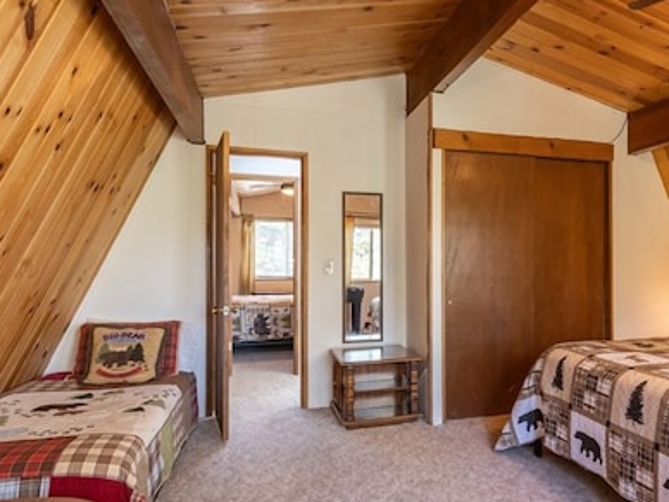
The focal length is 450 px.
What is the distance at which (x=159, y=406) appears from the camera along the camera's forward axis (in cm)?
248

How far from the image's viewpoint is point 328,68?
3.30 meters

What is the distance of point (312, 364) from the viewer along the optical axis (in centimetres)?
367

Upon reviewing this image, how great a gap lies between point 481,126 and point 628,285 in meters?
1.87

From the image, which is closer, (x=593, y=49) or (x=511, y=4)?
(x=511, y=4)

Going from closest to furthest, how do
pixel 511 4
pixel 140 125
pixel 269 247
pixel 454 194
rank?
pixel 511 4
pixel 140 125
pixel 454 194
pixel 269 247

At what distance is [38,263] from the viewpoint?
2.33 meters

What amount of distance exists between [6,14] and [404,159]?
9.72 feet

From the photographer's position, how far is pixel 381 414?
136 inches

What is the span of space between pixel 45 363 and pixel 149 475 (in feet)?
5.21

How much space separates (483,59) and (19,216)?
3.27 meters

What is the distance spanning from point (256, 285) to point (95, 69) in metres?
5.63

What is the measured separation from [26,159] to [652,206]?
14.6ft

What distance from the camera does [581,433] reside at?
245cm

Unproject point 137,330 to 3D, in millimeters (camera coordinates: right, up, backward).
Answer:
(-1346, -526, -3127)

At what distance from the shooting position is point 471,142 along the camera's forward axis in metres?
3.38

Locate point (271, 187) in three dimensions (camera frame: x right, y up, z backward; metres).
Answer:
(-1.01, 1.05, -7.16)

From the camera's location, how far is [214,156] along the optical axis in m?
3.39

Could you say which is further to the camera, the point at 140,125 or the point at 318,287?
the point at 318,287

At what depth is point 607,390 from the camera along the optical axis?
2.31m

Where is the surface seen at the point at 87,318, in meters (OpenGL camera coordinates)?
(-1.78, -0.47, -3.29)

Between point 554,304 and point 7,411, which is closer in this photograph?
point 7,411

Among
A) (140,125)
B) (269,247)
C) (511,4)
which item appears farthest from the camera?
(269,247)
